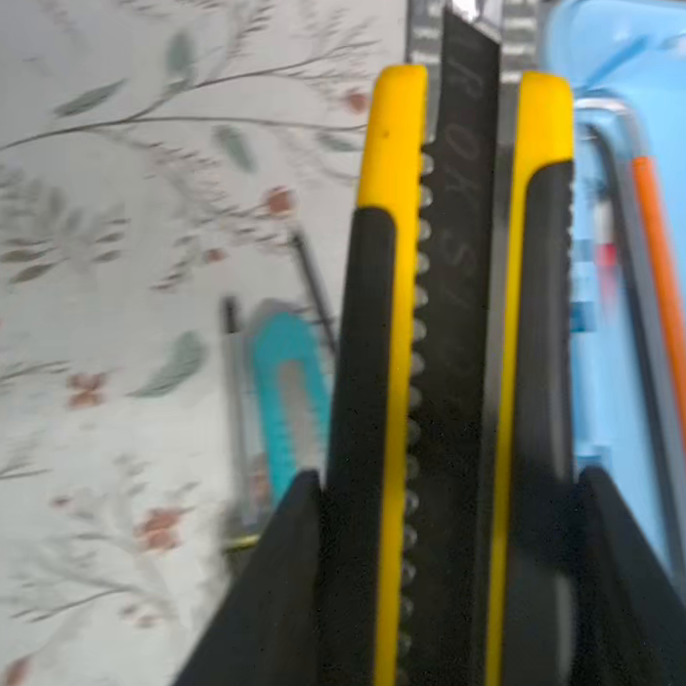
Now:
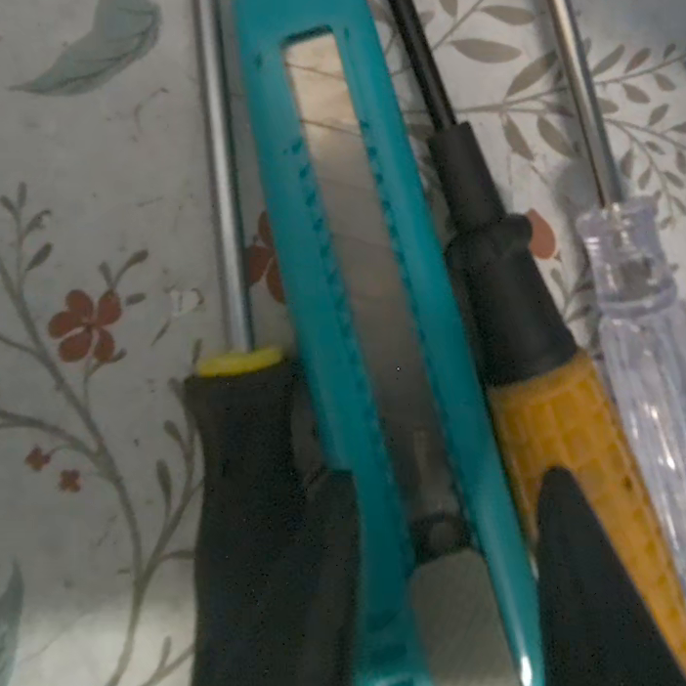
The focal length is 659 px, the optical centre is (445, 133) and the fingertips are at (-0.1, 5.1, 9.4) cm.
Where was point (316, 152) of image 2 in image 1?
[292, 426]
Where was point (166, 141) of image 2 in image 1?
[208, 419]
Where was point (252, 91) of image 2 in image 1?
[260, 391]
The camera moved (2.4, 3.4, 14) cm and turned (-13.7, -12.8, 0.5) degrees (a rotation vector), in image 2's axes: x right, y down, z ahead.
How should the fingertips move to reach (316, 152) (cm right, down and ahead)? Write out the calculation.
In image 1: (292, 426)
Lens distortion: small
With the camera's turn undone = (292, 426) rotated by (13.7, 12.8, -0.5) degrees = (450, 248)
Disparity in x = 450 - 316 = 134 px
Pixels from centre = 450 - 445 = 5 px
Depth = (focal length × move right - pixels from centre × move ahead) / disparity = (659 × 2.4 - 5 × 14) / 134 = (1581.6 - 70) / 134 = 1511.6 / 134 = 11.3 cm
Right of the camera = (x - centre x) × depth / focal length = (316 - 445) × 11.3 / 659 = -2.2 cm
Down from the camera = (y - centre y) × depth / focal length = (152 - 133) × 11.3 / 659 = 0.3 cm
From the fingertips = (right, down, depth) - fingertips = (-2.2, 0.3, 11.3) - (-0.1, 5.1, 9.4) = (-2.1, -4.8, 1.9) cm
If I closed now, would that point be between the fingertips? no
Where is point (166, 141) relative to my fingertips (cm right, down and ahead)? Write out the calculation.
In image 1: (208, 419)
Lens distortion: small
With the camera's turn undone = (208, 419) rotated by (13.7, 12.8, -0.5) degrees = (377, 238)
Disparity in x = 377 - 166 = 211 px
Pixels from centre = 377 - 445 = -68 px
Depth = (focal length × move right - pixels from centre × move ahead) / disparity = (659 × 2.4 - (-68) × 14) / 211 = (1581.6 - (-952)) / 211 = 2533.6 / 211 = 12.0 cm
Right of the camera = (x - centre x) × depth / focal length = (166 - 445) × 12.0 / 659 = -5.1 cm
Down from the camera = (y - centre y) × depth / focal length = (141 - 133) × 12.0 / 659 = 0.1 cm
From the fingertips = (right, down, depth) - fingertips = (-5.1, 0.1, 12.0) - (-0.1, 5.1, 9.4) = (-5.0, -5.0, 2.6) cm
If I closed now, would that point be between the fingertips? no
